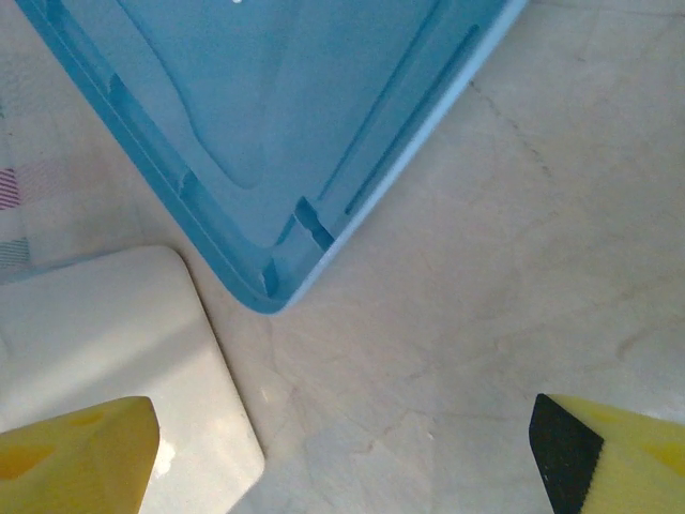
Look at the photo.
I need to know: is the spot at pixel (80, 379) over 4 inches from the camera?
Yes
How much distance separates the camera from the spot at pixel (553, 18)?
About 9.3 centimeters.
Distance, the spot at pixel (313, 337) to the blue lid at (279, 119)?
Around 10.5 centimeters, point to point.
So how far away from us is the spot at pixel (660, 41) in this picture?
Roughly 8.3 centimeters from the viewpoint.
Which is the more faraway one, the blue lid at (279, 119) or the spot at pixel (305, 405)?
I'd go with the spot at pixel (305, 405).
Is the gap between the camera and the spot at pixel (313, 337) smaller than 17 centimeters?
No
